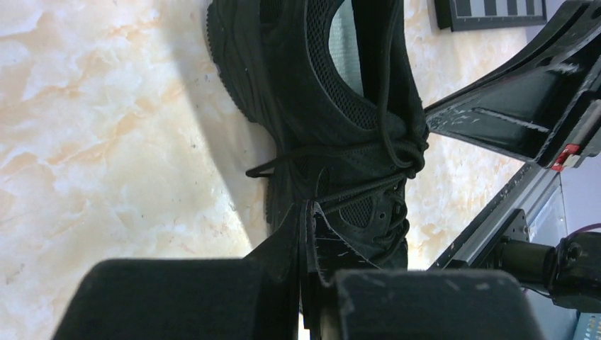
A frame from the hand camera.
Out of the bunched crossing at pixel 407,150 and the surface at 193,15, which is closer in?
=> bunched crossing at pixel 407,150
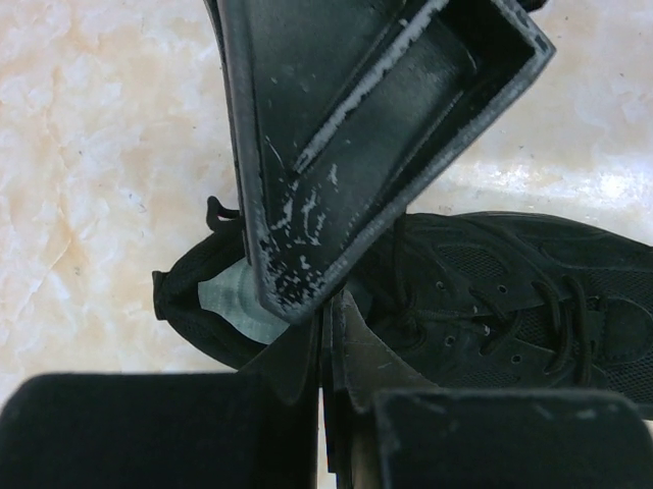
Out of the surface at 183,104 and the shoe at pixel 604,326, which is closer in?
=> shoe at pixel 604,326
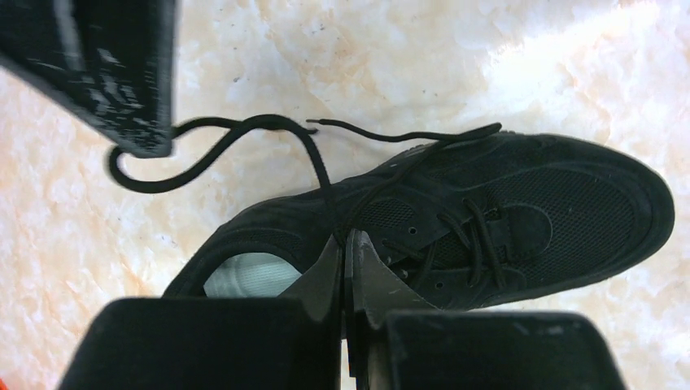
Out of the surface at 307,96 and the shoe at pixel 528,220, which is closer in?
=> shoe at pixel 528,220
